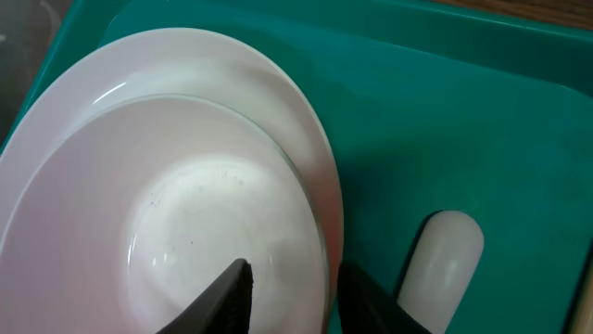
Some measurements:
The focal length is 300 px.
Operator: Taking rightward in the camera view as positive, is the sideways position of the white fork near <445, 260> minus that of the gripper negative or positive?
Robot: Positive
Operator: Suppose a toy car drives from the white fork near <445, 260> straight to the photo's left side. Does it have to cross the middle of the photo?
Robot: Yes
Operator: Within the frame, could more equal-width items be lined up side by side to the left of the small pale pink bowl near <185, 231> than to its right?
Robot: No
